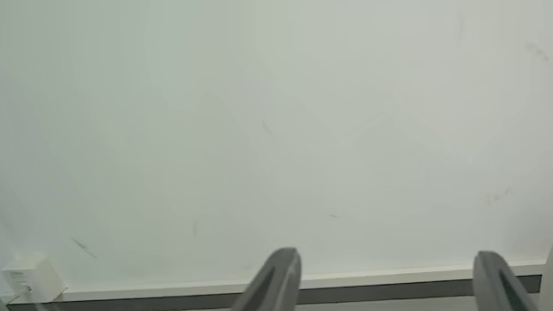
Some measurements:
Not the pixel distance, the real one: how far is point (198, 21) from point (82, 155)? Somewhere around 0.353 metres.
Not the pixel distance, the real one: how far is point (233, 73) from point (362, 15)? Somewhere around 0.221 metres.
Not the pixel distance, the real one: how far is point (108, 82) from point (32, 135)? Somewhere around 0.211 metres.
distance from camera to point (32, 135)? Roughly 0.936 metres.
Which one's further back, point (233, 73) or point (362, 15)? Point (233, 73) is the more distant one.
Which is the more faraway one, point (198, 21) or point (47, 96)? Point (47, 96) is deeper.
